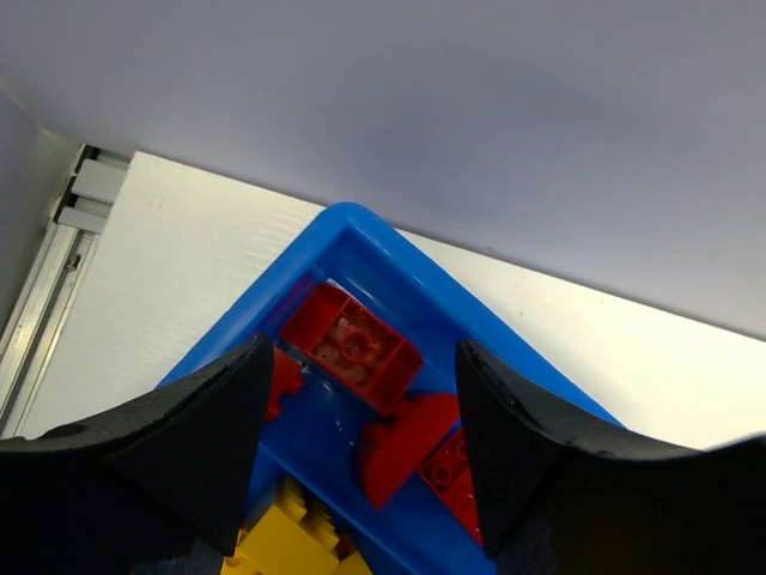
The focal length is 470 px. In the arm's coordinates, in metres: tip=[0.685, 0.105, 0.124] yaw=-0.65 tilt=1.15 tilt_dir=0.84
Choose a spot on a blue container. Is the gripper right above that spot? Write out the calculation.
Blue container: pixel (350, 248)
Going straight down, the gripper lands at: (343, 364)
Error right in the image ≈ -0.002 m
Error up in the image ≈ 0.044 m
Image right, in the arm's axes = (cos(yaw), sin(yaw)) = (cos(-0.65), sin(-0.65)) = (0.796, -0.605)
Image up, in the arm's axes = (-sin(yaw), cos(yaw)) = (0.605, 0.796)
Move = error right × image right + error up × image up = -0.002 × (0.796, -0.605) + 0.044 × (0.605, 0.796) = (0.025, 0.036) m
Target = tip + move = (0.685, 0.105) + (0.025, 0.036) = (0.710, 0.141) m
Distance to move = √(0.025² + 0.036²) = 0.044 m
Lined up (within 0.02 m)? 0.044 ≥ 0.02, so no
